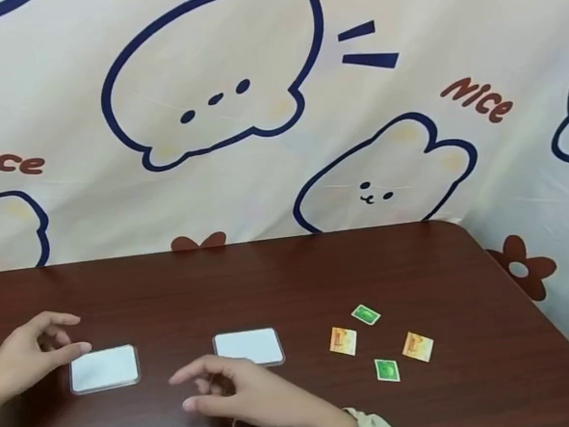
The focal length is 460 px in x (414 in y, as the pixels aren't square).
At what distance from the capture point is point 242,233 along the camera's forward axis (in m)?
0.71

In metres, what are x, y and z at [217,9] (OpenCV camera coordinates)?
(-0.066, -0.221, 0.461)

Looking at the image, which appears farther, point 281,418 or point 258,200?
point 258,200

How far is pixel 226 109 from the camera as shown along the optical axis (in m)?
0.58

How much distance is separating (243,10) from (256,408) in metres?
0.42

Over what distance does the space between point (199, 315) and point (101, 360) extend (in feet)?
0.46

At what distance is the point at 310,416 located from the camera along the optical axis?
39.5 cm

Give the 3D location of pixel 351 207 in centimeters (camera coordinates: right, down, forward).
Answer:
(10.0, -0.9, 74.1)

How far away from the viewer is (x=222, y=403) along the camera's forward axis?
1.290 feet

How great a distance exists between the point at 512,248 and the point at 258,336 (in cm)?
42.7

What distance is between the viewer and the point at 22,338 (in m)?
0.42

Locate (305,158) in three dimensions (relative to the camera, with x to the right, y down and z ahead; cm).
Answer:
(2.6, -8.2, 64.6)

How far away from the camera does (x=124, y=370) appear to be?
1.682 ft

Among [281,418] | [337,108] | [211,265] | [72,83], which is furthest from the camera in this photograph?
[211,265]

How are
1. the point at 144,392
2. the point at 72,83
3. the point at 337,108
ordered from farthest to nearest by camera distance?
the point at 337,108, the point at 144,392, the point at 72,83

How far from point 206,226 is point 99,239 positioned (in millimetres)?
162

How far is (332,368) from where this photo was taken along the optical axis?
56.1 cm

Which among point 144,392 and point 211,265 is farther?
point 211,265

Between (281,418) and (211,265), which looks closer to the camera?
(281,418)

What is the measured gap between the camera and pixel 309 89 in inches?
23.65

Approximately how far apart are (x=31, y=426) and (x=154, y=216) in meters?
0.34

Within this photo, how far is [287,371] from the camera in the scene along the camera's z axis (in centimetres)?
55.2

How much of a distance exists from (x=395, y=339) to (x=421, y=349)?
0.102 feet
